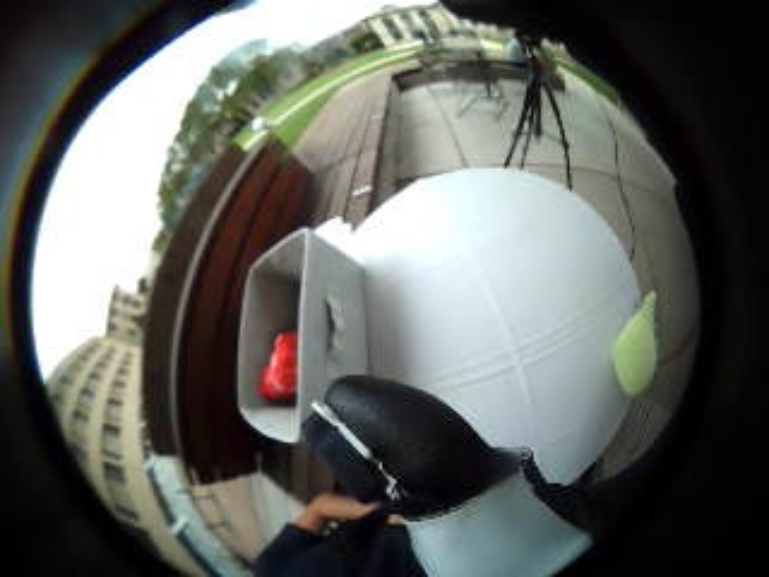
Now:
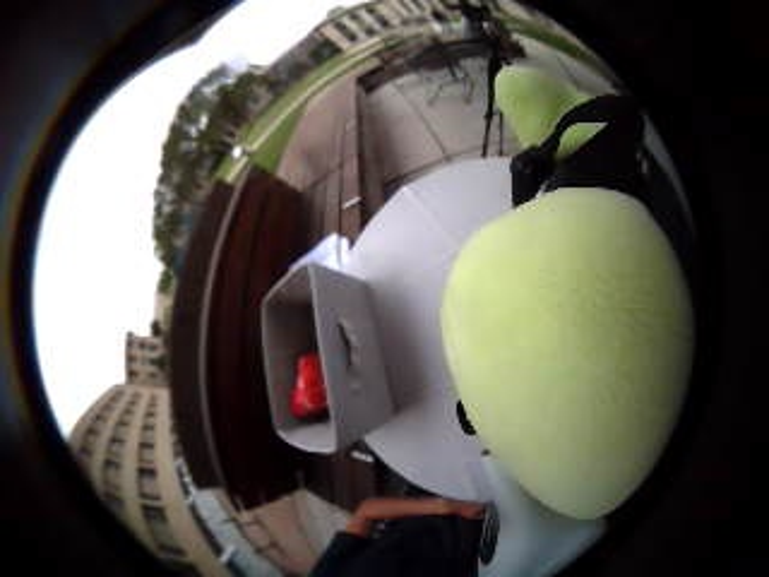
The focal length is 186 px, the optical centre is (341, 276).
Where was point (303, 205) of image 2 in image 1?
[313, 186]
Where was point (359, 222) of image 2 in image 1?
[365, 211]
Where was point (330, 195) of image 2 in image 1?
[342, 181]
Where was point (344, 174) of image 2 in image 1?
[360, 163]
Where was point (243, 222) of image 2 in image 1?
[249, 189]
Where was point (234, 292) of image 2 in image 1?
[225, 258]
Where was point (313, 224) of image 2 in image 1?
[319, 206]
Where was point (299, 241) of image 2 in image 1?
[301, 219]
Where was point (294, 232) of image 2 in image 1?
[298, 210]
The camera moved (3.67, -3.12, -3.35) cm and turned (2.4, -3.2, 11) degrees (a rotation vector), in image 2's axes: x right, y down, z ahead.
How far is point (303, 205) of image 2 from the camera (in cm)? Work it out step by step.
In image 1: (313, 186)
Lens distortion: small
Corrected for the turn = (313, 186) rotated by (-2.4, 3.2, -11) degrees = (308, 202)
Shift in x = 308 - 303 = 5 px, too small to triangulate
Depth ~ 143.4 cm
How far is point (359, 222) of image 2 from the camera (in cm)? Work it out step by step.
In image 1: (365, 211)
Lens distortion: small
Corrected for the turn = (365, 211) rotated by (-2.4, 3.2, -11) degrees = (363, 215)
Shift in y = 215 - 222 = -7 px, too small to triangulate
Depth ~ 100.6 cm
